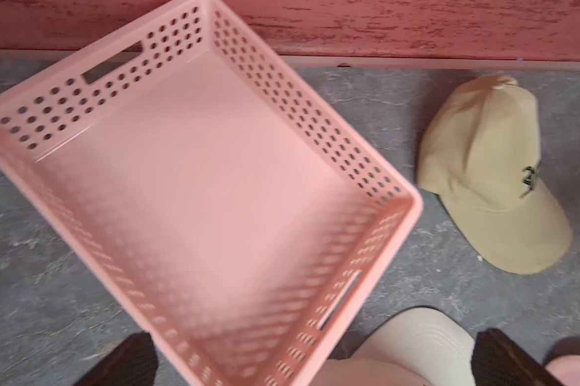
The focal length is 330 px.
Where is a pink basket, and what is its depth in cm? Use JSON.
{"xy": [227, 204], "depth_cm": 37.3}
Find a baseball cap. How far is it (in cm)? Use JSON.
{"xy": [481, 151], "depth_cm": 39.8}
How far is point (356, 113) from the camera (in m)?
0.470
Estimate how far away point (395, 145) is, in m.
0.467
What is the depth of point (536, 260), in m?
0.423
